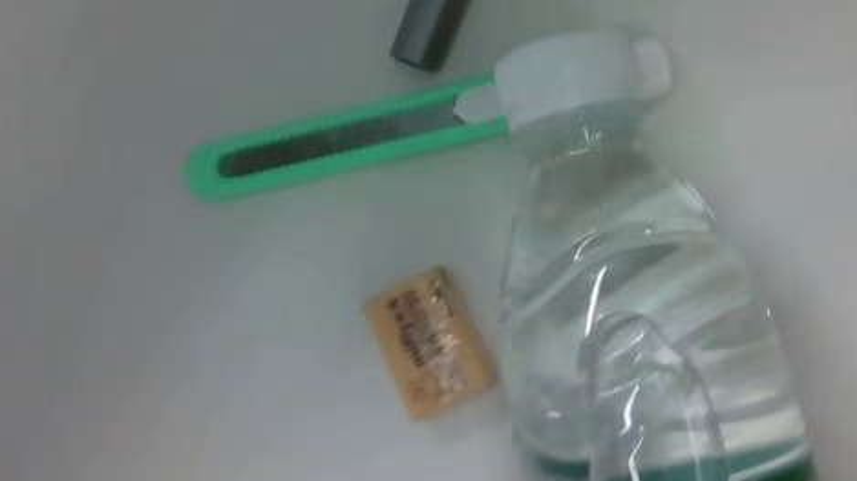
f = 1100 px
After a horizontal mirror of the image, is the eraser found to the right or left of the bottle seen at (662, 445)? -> right
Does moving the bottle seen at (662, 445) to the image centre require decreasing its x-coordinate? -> yes
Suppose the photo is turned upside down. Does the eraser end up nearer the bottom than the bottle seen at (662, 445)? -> yes
